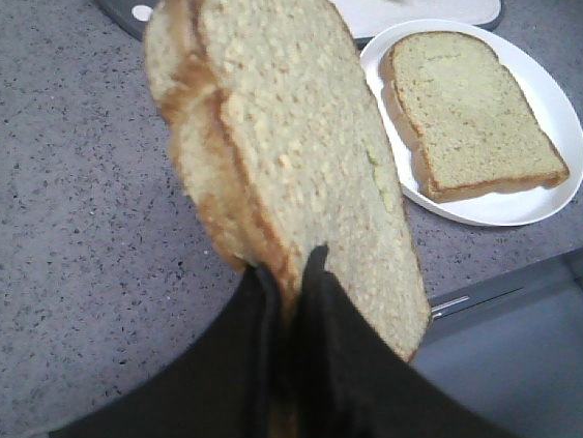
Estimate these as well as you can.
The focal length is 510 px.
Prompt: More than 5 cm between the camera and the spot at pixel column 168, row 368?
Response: yes

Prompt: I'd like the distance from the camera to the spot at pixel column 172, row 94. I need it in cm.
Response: 11.4 cm

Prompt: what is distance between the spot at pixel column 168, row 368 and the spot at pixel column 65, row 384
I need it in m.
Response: 0.212 m

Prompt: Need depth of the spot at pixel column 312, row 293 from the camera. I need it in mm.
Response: 108 mm

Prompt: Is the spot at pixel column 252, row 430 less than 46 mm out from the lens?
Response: no

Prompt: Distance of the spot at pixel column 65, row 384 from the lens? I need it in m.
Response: 0.257 m

